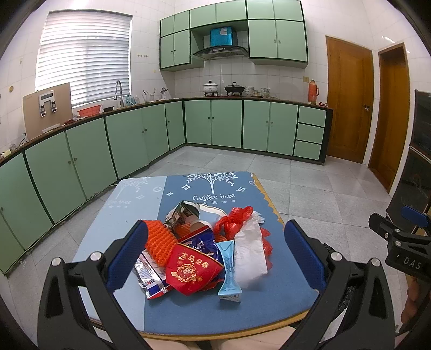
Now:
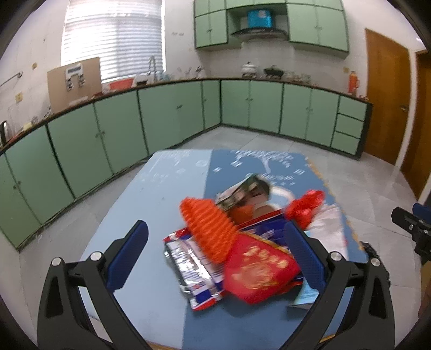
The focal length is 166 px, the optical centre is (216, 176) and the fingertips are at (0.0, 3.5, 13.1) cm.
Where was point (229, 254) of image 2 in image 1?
[169, 258]
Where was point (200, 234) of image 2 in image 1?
[149, 246]
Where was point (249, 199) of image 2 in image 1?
[186, 218]
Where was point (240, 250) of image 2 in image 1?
[176, 255]
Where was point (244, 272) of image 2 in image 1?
[178, 271]
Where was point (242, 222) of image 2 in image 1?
[182, 236]
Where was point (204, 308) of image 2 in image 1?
[154, 298]
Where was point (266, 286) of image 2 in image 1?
[194, 280]
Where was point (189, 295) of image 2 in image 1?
[145, 290]
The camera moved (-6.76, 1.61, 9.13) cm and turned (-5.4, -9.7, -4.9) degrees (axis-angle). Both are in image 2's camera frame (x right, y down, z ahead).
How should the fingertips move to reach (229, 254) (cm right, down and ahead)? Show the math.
Same point in image 1: (169, 258)
Lens distortion: too large to triangulate
Estimated depth: about 20.1 cm
Right of the camera: about 1.7 cm
Down from the camera: about 10.2 cm
From the fingertips = (right, down, depth) - fingertips = (1.7, 10.2, 20.1) - (0.0, 3.5, 13.1) = (1.7, 6.7, 7.0) cm
Would closing now pinch that exact spot? no
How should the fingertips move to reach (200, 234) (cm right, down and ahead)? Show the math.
Same point in image 1: (149, 246)
Lens distortion: too large to triangulate
Estimated depth: about 22.1 cm
Right of the camera: about -2.3 cm
Down from the camera: about 8.1 cm
From the fingertips = (right, down, depth) - fingertips = (-2.3, 8.1, 22.1) - (0.0, 3.5, 13.1) = (-2.3, 4.6, 9.0) cm
Would closing now pinch that exact spot? no
